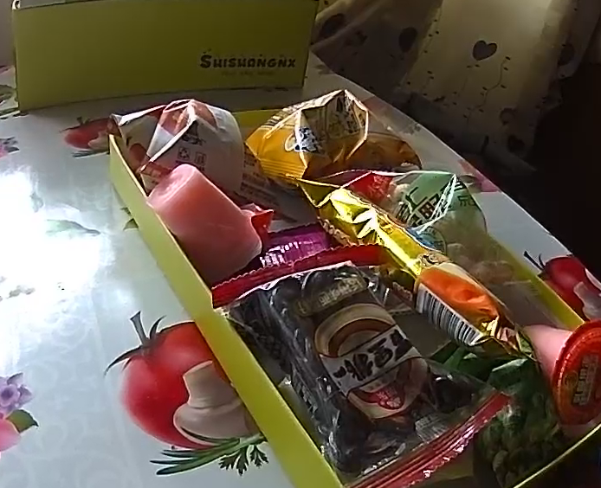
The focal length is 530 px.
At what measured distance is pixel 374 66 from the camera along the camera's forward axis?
84.0 centimetres

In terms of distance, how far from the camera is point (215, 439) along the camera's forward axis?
0.603 ft

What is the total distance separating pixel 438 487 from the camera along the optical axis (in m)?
0.162

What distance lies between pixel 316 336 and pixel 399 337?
0.091ft

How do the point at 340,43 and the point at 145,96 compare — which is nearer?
the point at 145,96

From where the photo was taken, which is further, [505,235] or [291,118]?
[505,235]

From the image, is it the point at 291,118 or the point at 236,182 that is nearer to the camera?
the point at 236,182

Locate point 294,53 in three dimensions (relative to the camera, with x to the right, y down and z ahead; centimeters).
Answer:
(-0.5, -19.0, 50.2)

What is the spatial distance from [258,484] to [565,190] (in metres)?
0.990

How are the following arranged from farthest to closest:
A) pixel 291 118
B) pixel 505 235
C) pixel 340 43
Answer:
pixel 340 43 → pixel 505 235 → pixel 291 118

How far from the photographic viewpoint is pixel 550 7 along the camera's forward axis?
0.796m

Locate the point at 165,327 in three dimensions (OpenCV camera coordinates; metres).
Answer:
(-0.059, 0.035, 0.227)

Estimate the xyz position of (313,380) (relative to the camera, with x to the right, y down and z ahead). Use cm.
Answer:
(0.4, 4.2, 16.0)

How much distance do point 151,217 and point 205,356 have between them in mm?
73

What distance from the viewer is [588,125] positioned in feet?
2.998

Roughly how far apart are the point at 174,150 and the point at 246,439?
5.28 inches

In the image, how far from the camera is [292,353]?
0.546ft

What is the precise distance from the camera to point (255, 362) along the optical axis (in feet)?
0.572

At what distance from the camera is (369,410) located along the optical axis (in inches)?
6.35

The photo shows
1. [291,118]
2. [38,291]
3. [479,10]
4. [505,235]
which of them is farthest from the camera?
[479,10]

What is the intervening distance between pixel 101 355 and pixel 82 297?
4.0cm

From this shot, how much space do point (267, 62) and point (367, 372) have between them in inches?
15.63

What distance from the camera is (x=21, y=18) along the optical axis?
372 mm
